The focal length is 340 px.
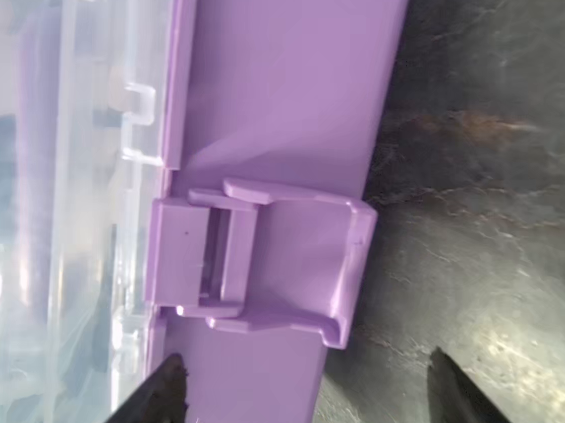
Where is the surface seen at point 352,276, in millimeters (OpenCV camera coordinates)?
(21, 18, 101)

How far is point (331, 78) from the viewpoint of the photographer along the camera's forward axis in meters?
0.090

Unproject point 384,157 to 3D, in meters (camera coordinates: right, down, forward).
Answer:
(0.053, -0.027, 0.172)

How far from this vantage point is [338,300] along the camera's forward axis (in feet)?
0.342

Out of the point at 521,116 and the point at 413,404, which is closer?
the point at 521,116

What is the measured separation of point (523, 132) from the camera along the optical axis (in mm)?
115

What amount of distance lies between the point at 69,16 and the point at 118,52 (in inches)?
0.69

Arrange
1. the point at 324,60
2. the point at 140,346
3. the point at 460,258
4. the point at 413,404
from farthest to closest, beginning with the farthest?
the point at 413,404 → the point at 460,258 → the point at 140,346 → the point at 324,60

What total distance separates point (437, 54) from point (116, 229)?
0.468 ft

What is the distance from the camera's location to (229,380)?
11.6 cm

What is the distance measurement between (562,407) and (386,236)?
8.8 centimetres

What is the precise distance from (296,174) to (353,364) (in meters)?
0.142

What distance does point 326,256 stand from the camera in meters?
0.102

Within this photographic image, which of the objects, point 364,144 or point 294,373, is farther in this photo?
point 294,373

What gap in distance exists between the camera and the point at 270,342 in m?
0.113

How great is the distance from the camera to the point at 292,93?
0.091m

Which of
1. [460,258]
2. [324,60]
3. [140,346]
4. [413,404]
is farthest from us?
[413,404]

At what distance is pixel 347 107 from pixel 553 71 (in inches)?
2.99

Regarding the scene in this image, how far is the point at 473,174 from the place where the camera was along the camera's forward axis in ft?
0.432

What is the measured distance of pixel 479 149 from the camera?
129 mm

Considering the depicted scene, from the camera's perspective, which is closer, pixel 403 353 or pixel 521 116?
pixel 521 116

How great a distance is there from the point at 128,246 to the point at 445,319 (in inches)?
5.04

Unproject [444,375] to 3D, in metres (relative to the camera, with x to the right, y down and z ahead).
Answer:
(0.045, 0.041, 0.094)
